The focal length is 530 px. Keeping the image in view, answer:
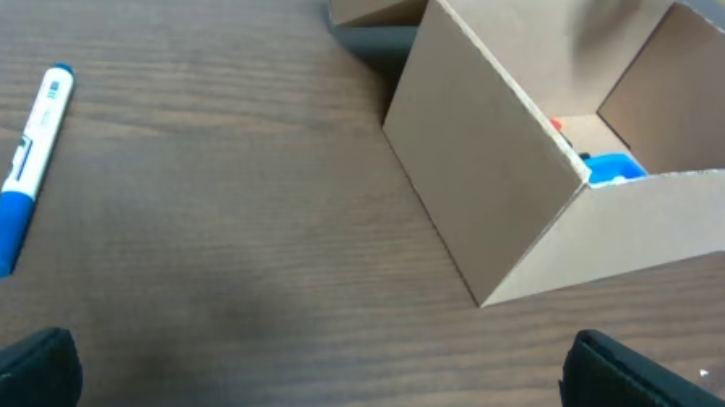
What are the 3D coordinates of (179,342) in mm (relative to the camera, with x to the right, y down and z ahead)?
(-79, 60, 224)

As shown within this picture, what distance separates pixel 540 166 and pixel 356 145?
13.6cm

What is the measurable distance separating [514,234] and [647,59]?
21.7 centimetres

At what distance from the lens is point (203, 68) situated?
1.127ft

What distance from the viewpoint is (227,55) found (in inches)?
14.14

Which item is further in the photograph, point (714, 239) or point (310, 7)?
point (310, 7)

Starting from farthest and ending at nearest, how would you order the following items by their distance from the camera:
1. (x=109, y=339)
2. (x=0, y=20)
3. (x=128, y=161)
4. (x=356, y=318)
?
(x=0, y=20)
(x=128, y=161)
(x=356, y=318)
(x=109, y=339)

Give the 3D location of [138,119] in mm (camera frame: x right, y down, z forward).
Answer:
(-133, -50, 299)

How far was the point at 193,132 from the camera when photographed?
0.996 ft

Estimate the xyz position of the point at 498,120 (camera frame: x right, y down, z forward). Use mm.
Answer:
(60, -37, 239)

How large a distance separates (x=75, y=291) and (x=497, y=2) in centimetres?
27.4

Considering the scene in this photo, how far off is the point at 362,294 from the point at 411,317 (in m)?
0.026

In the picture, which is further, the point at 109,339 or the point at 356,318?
the point at 356,318

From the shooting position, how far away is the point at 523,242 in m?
0.239

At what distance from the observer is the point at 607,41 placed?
1.194 feet

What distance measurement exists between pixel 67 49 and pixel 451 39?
245 mm

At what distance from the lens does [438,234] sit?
30.2 cm

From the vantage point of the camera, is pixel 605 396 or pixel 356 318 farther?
pixel 356 318

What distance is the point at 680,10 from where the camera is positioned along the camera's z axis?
1.151ft

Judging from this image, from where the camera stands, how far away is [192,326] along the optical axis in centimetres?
23.0

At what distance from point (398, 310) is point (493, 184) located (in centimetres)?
7.6

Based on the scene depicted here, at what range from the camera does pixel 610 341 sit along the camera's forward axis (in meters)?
0.091

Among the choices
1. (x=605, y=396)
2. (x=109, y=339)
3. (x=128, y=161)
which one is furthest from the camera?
(x=128, y=161)
